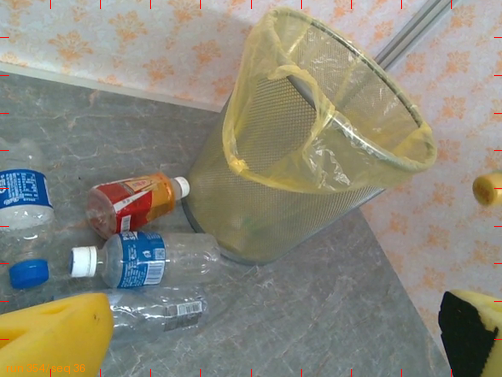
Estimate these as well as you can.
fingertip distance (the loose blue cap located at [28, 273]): 31.8 centimeters
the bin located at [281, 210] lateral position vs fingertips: 1.0 centimeters right
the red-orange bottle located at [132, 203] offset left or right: 16.4 centimeters left
